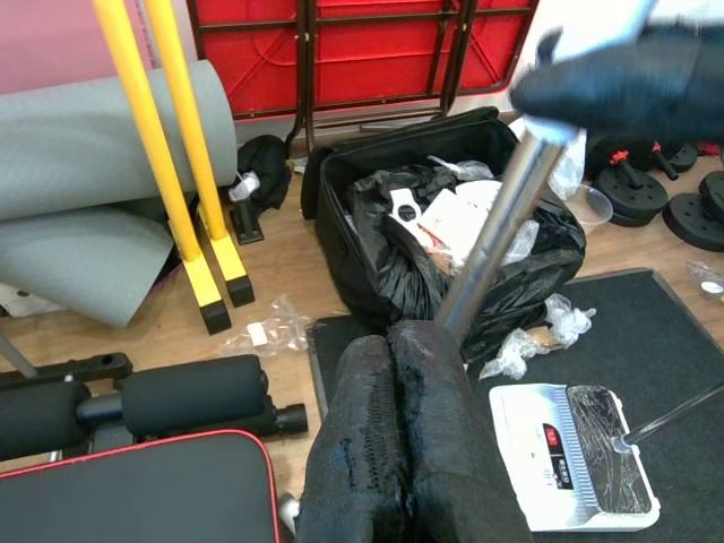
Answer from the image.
From the camera, how far is the point at 173,291?
A. 55 cm
B. 98 cm
Answer:
B. 98 cm
So is the point at 690,179 further from the camera than 310 cm, would you say?
A. Yes
B. No
Answer:
B. No
Does the point at 304,213 fall at a range of less than 69 cm from the camera?
A. Yes
B. No
Answer:
B. No
Does the point at 596,236 sit beyond the 60 cm mark from the camera?
A. Yes
B. No
Answer:
A. Yes
What's the camera depth reading for the point at 522,312?
A. 91 cm
B. 296 cm
C. 535 cm
D. 164 cm
Answer:
A. 91 cm
The point at 55,109 is it farther from camera than the point at 188,473?
A. Yes
B. No
Answer:
A. Yes
How much distance lies between the point at 304,213 and the point at 188,473, point to point?
A. 75 cm
B. 37 cm
C. 18 cm
Answer:
A. 75 cm
